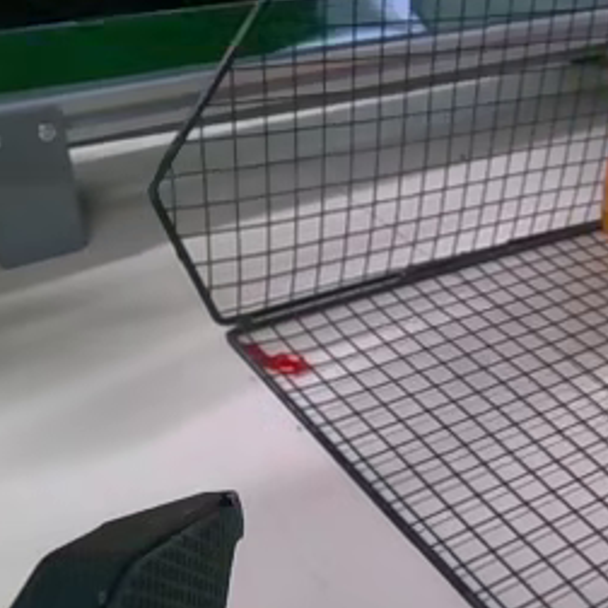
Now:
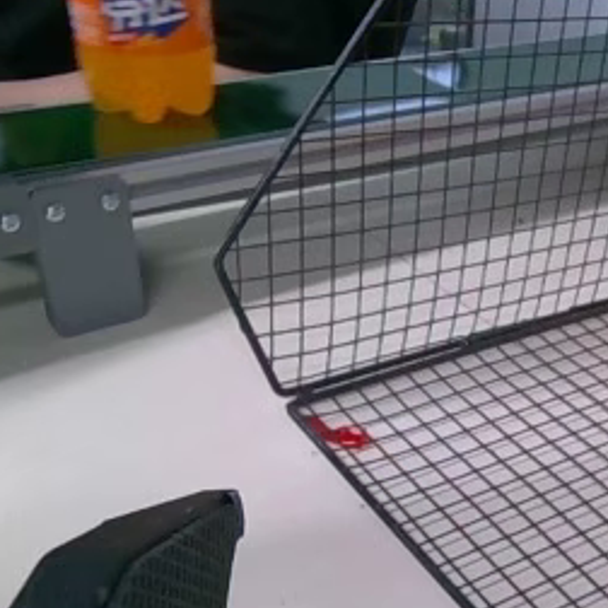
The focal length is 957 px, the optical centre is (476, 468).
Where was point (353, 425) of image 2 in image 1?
[291, 353]
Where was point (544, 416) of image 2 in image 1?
[479, 343]
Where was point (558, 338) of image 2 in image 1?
[495, 270]
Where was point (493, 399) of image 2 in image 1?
[429, 328]
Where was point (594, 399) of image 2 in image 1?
[528, 327]
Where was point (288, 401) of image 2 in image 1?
[227, 330]
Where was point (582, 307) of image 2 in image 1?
[519, 240]
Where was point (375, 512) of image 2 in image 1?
[310, 434]
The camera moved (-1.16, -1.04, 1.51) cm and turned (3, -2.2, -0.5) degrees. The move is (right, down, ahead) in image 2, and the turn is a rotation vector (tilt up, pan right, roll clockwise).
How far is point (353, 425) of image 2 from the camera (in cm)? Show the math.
In image 1: (291, 353)
Lens distortion: small
With the camera's turn undone = (291, 353) rotated by (-3, 2.2, 0.5) degrees = (330, 403)
Shift in x = 330 − 353 = -23 px
Pixels from centre = 330 − 476 = -146 px
Depth = (focal length × move right − pixels from centre × move ahead) ÷ shift = (957 × (-1.16) − (-146) × 1.51) ÷ (-23) = (-1110.12 − (-220.46)) ÷ (-23) = -889.66 ÷ (-23) = 38.7 cm
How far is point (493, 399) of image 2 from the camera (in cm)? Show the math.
In image 1: (429, 328)
Lens distortion: small
With the camera's turn undone = (429, 328) rotated by (-3, 2.2, 0.5) degrees = (467, 379)
Shift in x = 467 − 493 = -26 px
Pixels from centre = 467 − 476 = -9 px
Depth = (focal length × move right − pixels from centre × move ahead) ÷ shift = (957 × (-1.16) − (-9) × 1.51) ÷ (-26) = (-1110.12 − (-13.59)) ÷ (-26) = -1096.53 ÷ (-26) = 42.2 cm
